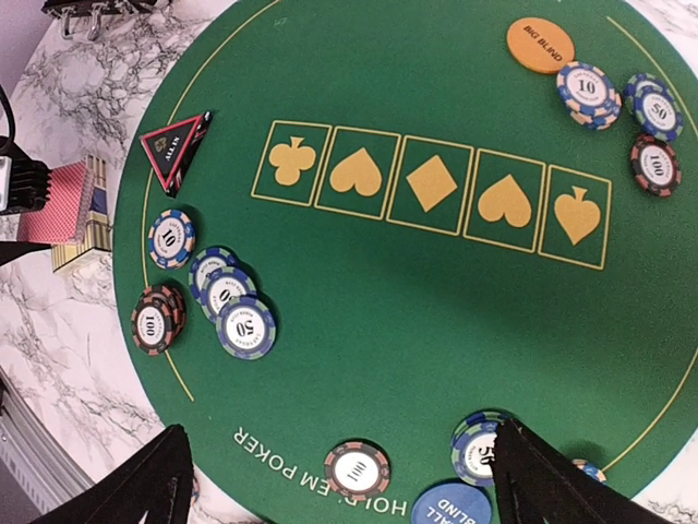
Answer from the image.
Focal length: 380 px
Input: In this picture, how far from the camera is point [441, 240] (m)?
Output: 0.208m
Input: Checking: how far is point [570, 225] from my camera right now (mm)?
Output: 190mm
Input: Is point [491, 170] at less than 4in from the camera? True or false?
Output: false
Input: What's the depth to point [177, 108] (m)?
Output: 0.270m
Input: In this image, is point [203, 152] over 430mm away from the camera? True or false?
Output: false
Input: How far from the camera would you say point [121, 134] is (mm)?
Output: 287mm
